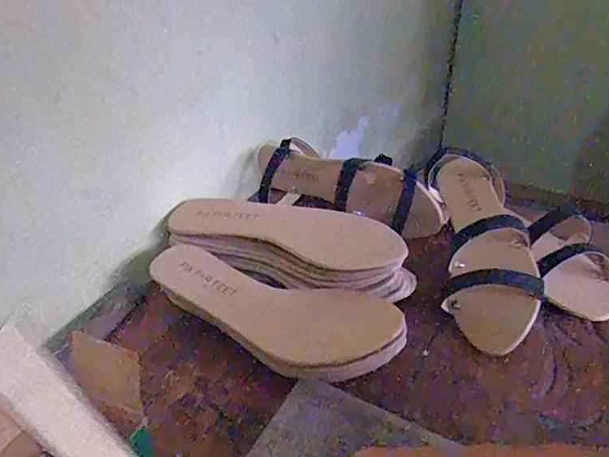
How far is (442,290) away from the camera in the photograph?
44.6 centimetres

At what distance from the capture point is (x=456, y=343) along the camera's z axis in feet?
1.38

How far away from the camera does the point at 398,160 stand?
1030mm

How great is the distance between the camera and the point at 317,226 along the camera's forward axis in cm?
46.0

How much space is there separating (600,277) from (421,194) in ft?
0.60

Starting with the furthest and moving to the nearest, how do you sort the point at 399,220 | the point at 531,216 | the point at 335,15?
the point at 335,15
the point at 531,216
the point at 399,220

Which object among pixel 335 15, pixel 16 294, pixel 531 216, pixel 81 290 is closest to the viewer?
pixel 16 294

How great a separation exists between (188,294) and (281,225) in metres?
0.10

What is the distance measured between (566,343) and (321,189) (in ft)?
0.96

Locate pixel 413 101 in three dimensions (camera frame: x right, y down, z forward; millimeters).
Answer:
(190, -222, 880)

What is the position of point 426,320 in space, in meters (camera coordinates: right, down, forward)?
(0.108, 0.081, 0.443)

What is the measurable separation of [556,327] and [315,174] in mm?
287

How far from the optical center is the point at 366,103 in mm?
926

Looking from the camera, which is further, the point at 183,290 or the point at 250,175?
the point at 250,175

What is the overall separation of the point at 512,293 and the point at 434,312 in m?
0.07

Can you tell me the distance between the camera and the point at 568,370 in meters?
0.40

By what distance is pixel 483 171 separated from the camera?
51.8 cm

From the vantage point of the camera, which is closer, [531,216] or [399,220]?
[399,220]

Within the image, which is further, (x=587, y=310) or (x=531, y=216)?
(x=531, y=216)

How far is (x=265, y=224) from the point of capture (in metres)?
0.47

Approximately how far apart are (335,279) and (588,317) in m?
0.22

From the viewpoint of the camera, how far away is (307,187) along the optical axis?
0.58 m

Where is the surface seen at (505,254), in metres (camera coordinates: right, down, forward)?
(0.183, 0.024, 0.453)
